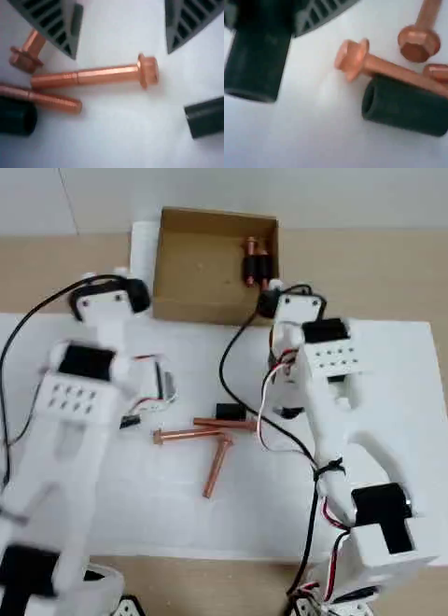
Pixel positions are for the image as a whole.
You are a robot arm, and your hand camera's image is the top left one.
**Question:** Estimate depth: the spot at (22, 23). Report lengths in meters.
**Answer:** The spot at (22, 23) sits about 0.179 meters away.

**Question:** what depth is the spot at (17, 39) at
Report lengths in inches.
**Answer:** It's about 7.1 inches away.

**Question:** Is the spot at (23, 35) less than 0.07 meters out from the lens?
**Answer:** Nope

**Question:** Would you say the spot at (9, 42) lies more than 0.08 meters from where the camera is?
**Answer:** Yep

